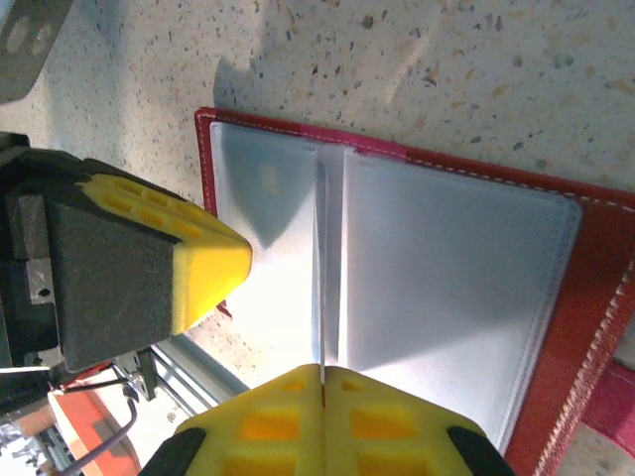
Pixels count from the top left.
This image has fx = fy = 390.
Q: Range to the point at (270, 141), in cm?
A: It's roughly 14.0 cm from the lens.
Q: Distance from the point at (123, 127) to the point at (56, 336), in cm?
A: Somewhere around 14.4 cm.
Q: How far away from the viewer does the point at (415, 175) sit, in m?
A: I'd say 0.105 m.
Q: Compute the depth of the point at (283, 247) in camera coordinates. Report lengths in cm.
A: 15.5 cm, roughly.
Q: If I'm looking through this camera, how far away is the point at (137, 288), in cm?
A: The depth is 12.2 cm.
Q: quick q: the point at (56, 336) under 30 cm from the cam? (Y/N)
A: Y
